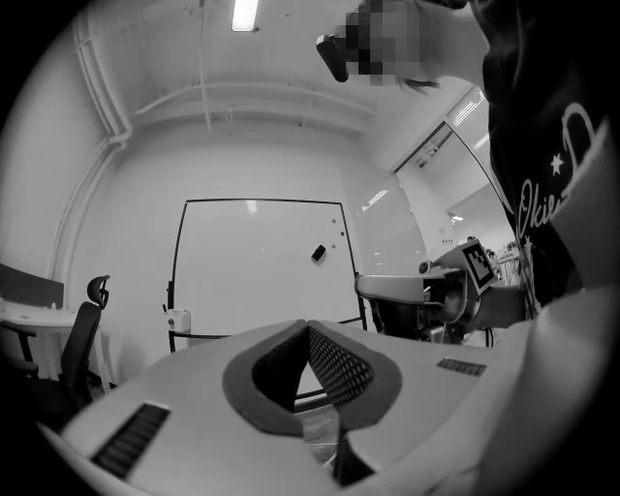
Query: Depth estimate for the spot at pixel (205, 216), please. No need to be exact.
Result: About 82 cm
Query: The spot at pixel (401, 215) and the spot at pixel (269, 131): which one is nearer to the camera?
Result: The spot at pixel (401, 215)
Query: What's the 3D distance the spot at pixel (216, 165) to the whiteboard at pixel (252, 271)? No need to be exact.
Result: About 131 cm
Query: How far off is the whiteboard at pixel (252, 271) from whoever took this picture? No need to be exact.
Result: About 81 cm
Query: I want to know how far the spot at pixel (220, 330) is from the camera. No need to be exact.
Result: About 67 cm
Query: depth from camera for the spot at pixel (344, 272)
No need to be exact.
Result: About 95 cm
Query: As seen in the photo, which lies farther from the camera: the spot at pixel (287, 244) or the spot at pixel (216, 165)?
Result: The spot at pixel (216, 165)
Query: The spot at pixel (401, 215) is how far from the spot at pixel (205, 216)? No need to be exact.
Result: About 174 cm
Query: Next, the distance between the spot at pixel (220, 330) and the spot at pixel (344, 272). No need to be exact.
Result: About 83 cm
